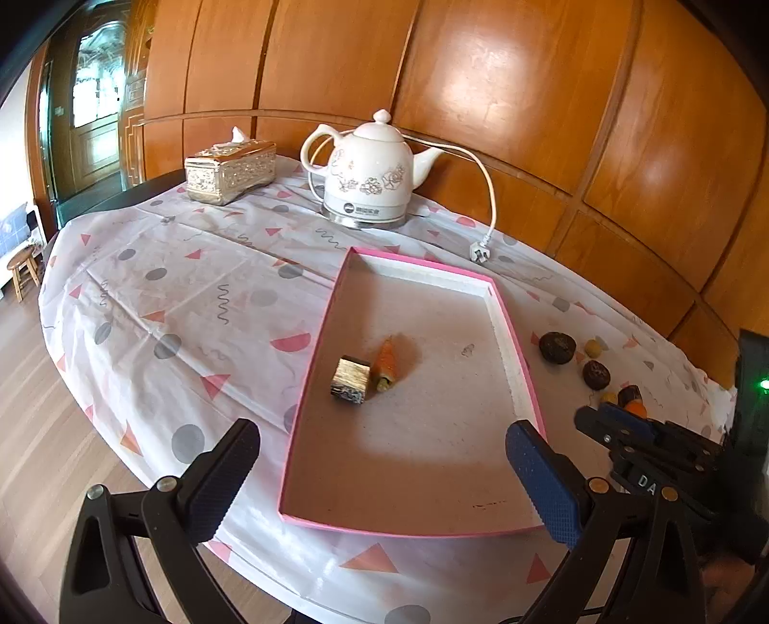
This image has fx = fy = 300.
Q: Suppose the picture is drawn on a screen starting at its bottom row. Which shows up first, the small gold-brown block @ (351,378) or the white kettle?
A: the small gold-brown block
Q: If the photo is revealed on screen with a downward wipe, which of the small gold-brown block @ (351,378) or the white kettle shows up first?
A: the white kettle
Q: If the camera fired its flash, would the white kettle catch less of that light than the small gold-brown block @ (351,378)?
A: yes
